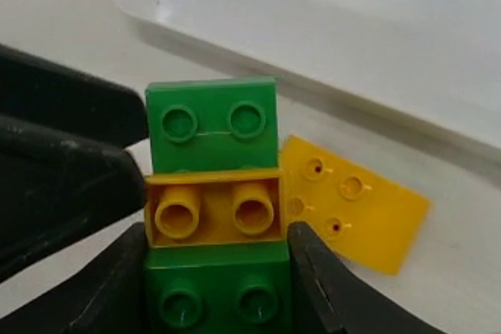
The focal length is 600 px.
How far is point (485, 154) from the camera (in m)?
0.239
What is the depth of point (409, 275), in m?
0.258
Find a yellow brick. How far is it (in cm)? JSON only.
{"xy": [219, 207], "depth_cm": 13.1}
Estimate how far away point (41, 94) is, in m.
0.153
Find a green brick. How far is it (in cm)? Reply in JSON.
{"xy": [213, 123], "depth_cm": 14.0}
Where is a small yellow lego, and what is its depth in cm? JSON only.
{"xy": [368, 217], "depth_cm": 21.2}
